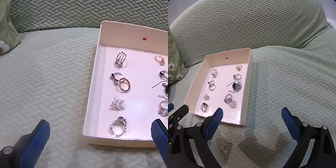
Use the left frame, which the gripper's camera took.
Question: camera to the spot at pixel (142, 41) distance pls
Tell me briefly.
Answer: Around 9.7 inches.

Question: What is the distance between the spot at pixel (113, 33) and the spot at pixel (135, 151), measured point to point? Tell me briefly.
Answer: Approximately 8.0 inches.

Question: Depth to the spot at pixel (135, 151), please. Answer in a sentence.
Answer: The spot at pixel (135, 151) sits about 6.4 inches away.

Question: Find which of the spot at pixel (97, 101) and the spot at pixel (86, 159) lies farther from the camera. Answer in a sentence.
Answer: The spot at pixel (97, 101) is farther.

Question: How far does the camera sit from the spot at pixel (78, 105)? Tell me briefly.
Answer: About 8.1 inches.

